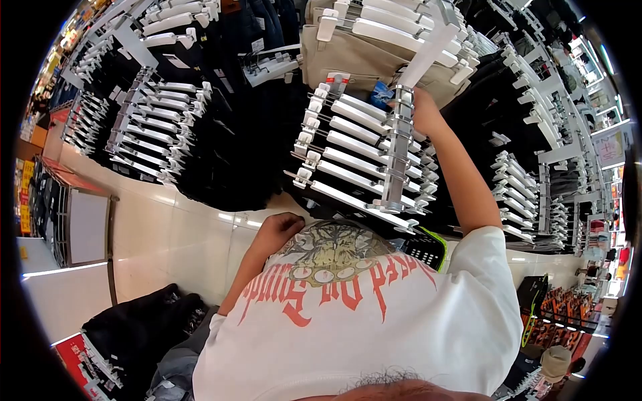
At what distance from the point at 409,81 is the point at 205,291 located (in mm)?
1820

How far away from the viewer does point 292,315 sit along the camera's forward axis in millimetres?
190

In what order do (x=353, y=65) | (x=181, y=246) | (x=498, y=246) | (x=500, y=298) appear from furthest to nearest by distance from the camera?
(x=181, y=246) → (x=353, y=65) → (x=498, y=246) → (x=500, y=298)

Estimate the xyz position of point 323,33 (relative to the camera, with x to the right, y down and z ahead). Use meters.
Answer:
(-0.006, -0.254, 0.246)

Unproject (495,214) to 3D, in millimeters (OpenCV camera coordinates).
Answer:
(329, 37, 297)

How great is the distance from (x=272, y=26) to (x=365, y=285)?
2.292 ft

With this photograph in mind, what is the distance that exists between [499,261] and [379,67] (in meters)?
0.400

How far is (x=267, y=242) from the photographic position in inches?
15.96

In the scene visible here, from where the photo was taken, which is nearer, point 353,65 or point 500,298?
point 500,298

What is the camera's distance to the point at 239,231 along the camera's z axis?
55.73 inches

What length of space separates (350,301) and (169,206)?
1.870 m

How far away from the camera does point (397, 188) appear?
25.5cm

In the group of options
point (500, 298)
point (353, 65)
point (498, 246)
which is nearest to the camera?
point (500, 298)

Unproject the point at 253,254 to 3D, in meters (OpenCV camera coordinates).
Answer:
(-0.153, 0.124, 0.396)

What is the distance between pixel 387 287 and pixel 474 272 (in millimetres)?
129

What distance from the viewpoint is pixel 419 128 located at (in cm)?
36.3

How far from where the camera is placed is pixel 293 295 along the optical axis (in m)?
0.221

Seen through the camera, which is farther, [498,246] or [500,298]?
[498,246]

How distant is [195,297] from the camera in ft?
4.261

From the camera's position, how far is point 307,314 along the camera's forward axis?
187 millimetres

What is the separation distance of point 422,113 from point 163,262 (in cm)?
226.7

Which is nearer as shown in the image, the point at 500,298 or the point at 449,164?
the point at 500,298

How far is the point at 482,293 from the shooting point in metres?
0.167
